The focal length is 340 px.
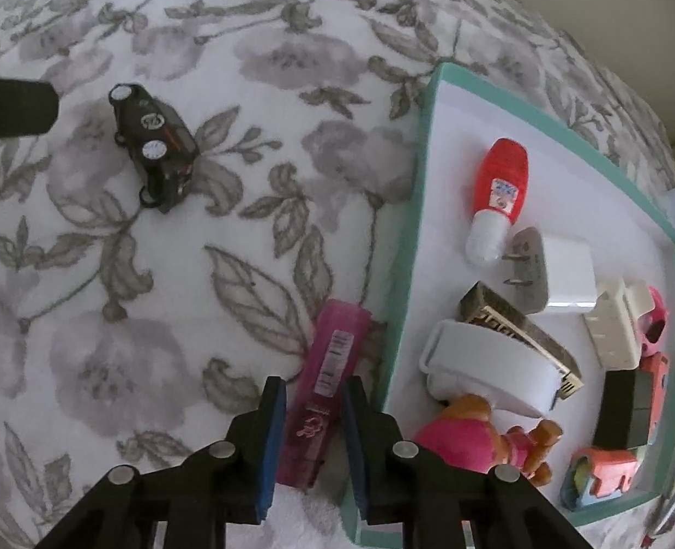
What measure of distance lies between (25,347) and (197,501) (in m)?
0.139

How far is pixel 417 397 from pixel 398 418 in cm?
1.3

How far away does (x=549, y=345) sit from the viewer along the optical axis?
0.449 feet

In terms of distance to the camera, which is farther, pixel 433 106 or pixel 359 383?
pixel 433 106

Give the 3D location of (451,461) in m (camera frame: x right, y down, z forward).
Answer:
(0.042, 0.065, 0.101)

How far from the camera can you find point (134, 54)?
0.152 m

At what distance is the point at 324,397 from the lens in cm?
12.5

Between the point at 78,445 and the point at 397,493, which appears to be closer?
the point at 397,493

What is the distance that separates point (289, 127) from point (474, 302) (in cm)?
12.0

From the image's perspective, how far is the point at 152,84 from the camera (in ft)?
0.491

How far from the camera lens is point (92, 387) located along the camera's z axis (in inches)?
4.52

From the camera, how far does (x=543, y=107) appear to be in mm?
202

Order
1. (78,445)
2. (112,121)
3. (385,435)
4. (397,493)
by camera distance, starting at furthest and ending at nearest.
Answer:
(112,121)
(78,445)
(385,435)
(397,493)

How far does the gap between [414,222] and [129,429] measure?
0.496 ft

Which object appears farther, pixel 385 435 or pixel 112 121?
pixel 112 121

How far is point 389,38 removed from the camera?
7.22 inches

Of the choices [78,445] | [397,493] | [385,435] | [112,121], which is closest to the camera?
[397,493]

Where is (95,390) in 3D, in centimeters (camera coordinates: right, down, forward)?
(-10.8, 5.0, 11.5)

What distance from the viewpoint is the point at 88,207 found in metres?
0.130

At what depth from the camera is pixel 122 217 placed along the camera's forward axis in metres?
0.133

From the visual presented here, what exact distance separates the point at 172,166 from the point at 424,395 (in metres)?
0.142

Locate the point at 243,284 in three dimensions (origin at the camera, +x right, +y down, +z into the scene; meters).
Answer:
(-0.040, 0.004, 0.138)

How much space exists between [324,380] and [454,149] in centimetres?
13.7
